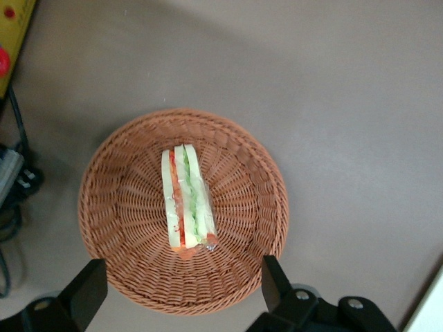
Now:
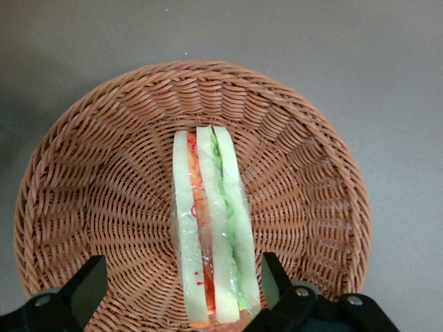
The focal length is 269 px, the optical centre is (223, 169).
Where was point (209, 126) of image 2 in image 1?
[182, 145]
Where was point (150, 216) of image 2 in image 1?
[155, 204]
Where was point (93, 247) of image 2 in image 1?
[124, 228]
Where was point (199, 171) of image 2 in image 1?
[176, 173]
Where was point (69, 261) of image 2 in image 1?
[111, 237]
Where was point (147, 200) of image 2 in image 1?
[152, 195]
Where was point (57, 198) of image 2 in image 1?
[99, 200]
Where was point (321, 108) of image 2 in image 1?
[257, 122]
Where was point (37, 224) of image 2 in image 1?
[90, 215]
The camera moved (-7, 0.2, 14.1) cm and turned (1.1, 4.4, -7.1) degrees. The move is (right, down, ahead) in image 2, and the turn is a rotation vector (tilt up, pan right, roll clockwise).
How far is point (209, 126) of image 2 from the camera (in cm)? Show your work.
Match in image 1: (182, 145)
Lens distortion: small
Without the rotation = (182, 145) rotated by (-1.1, -4.4, 7.1) degrees = (164, 144)
Shift in x = 164 - 209 = -45 px
Pixels from centre = 164 - 223 = -59 px
Depth = (focal length * move right - pixels from centre * move ahead) / shift = (269 * (-7) - (-59) * 14.1) / (-45) = (-1883 - (-831.9)) / (-45) = -1051.1 / (-45) = 23.4 cm
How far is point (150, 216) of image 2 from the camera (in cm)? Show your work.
Match in image 1: (155, 204)
Lens distortion: small
Without the rotation = (155, 204) rotated by (-1.1, -4.4, 7.1) degrees = (128, 200)
Shift in x = 128 - 150 = -22 px
Pixels from centre = 128 - 223 = -95 px
Depth = (focal length * move right - pixels from centre * move ahead) / shift = (269 * (-7) - (-95) * 14.1) / (-22) = (-1883 - (-1339.5)) / (-22) = -543.5 / (-22) = 24.7 cm
